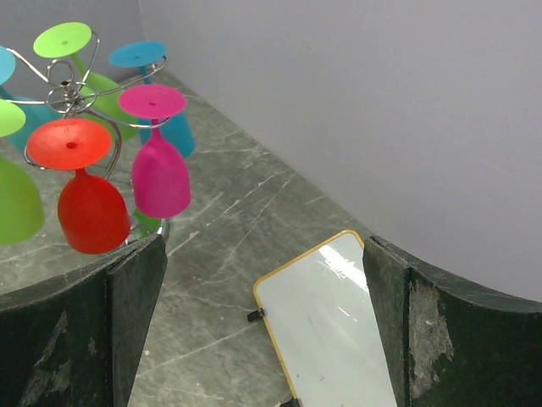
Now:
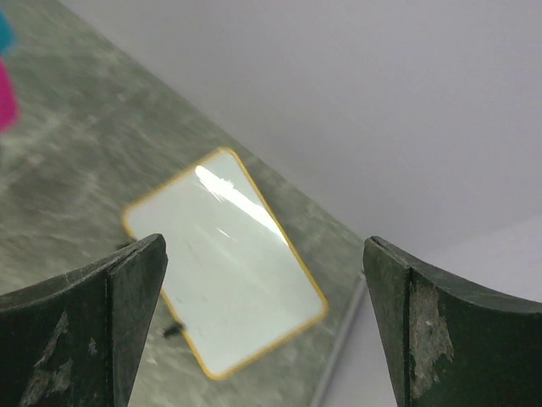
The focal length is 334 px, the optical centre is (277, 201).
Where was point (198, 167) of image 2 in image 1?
[322, 246]
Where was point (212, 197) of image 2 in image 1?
[334, 276]
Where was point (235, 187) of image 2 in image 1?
[355, 266]
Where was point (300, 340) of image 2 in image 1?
out of view
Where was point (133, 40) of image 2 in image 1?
[272, 137]
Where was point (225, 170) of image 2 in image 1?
[348, 251]
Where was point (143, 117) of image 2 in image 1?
[276, 200]
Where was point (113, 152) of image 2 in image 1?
[250, 229]
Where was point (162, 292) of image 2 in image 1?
[282, 364]
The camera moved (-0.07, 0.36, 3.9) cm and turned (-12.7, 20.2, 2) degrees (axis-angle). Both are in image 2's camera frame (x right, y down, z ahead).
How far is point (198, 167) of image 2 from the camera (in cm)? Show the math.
In image 1: (322, 246)
Lens distortion: small
Without the rotation = (322, 246) rotated by (12.7, -20.2, -2) degrees = (203, 171)
Disparity in x = 203 − 198 = 5 px, too small to triangulate
Depth by eye ≈ 52.5 cm
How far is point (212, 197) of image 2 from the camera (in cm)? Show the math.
In image 1: (334, 276)
Lens distortion: small
Without the rotation = (334, 276) rotated by (12.7, -20.2, -2) degrees = (216, 200)
Disparity in x = 216 − 212 = 4 px, too small to triangulate
Depth by eye ≈ 51.8 cm
